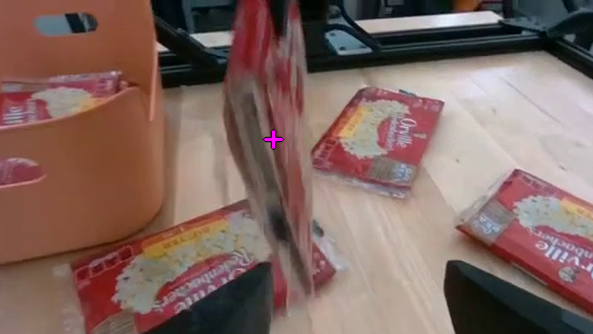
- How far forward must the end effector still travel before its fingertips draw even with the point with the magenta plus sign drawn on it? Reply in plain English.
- The along-axis distance from the fingertips to the point with the magenta plus sign drawn on it works out to 1.6 centimeters.
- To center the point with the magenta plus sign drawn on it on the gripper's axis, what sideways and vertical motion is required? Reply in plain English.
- Aiming the tool tip at the point with the magenta plus sign drawn on it without moving forward requires 2.5 centimeters left and 3.6 centimeters up.
